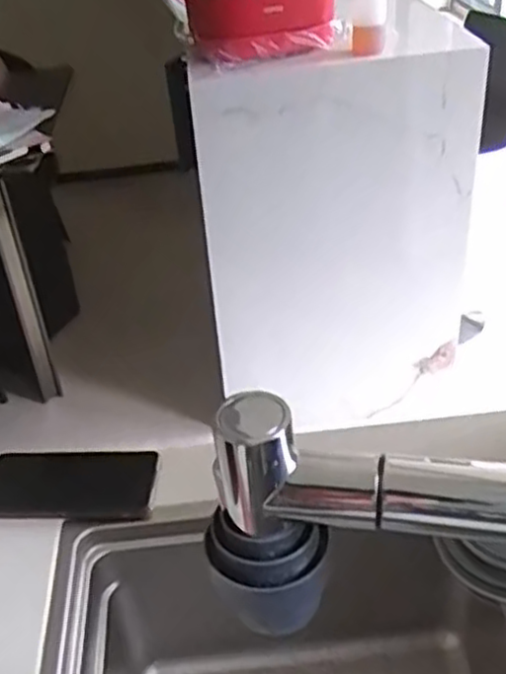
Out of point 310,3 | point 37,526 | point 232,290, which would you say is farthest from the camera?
point 232,290

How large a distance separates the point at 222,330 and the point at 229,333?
20 mm

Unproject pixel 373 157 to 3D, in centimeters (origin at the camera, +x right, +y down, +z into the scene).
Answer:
(25.9, -38.9, 163.7)

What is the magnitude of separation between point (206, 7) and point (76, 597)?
47.41 inches

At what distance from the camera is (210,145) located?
1.506 metres

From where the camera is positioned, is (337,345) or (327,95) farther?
(337,345)

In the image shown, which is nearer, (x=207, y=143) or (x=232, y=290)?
(x=207, y=143)

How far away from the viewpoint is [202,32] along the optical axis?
1.490m

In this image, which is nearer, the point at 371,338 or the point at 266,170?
the point at 266,170

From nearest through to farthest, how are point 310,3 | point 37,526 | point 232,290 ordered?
point 37,526 → point 310,3 → point 232,290

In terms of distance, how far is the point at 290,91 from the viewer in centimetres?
149.3

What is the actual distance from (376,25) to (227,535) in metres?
1.398

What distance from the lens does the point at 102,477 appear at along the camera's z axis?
71.5 cm

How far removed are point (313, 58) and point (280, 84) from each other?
94 mm

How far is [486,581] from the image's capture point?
55.0 cm

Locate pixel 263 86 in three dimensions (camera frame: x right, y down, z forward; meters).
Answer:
(0.020, -0.492, 1.473)

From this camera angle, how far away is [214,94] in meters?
1.438

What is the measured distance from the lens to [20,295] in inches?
78.40

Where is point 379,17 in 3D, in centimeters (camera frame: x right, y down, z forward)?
(24.8, -62.7, 148.5)

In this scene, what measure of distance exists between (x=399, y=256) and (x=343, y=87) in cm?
44.5

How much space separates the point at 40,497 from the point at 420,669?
410 millimetres

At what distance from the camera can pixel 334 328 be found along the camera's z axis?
1.853 metres

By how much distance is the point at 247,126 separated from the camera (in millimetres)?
1508
